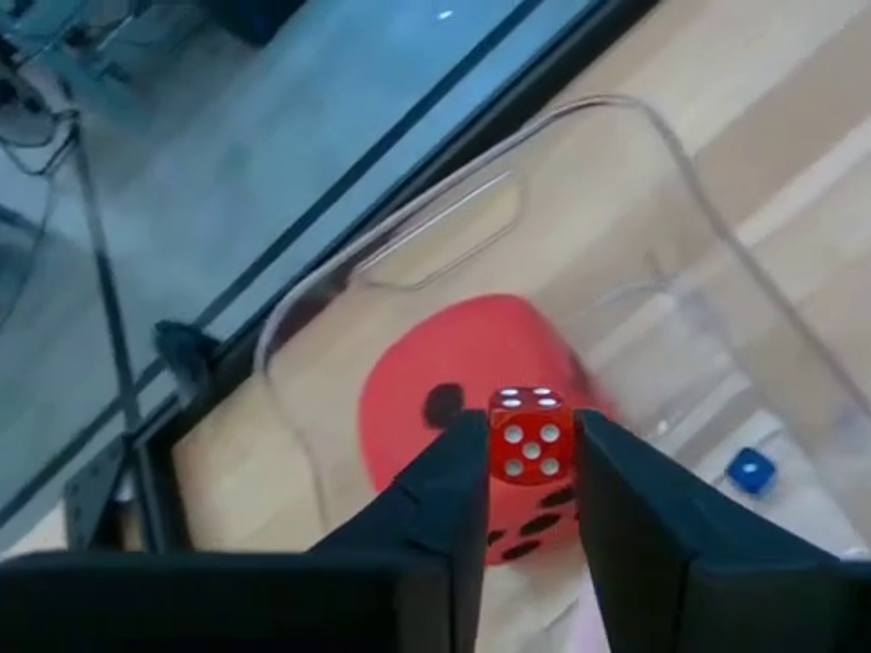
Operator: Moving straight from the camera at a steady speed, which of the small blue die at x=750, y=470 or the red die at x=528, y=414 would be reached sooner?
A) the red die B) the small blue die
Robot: A
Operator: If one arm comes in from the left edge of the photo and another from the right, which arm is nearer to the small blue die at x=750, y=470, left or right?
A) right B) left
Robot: A
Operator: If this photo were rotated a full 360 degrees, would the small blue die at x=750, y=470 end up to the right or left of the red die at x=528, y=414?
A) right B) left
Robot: A
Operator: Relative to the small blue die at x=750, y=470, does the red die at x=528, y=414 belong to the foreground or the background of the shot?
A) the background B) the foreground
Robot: B
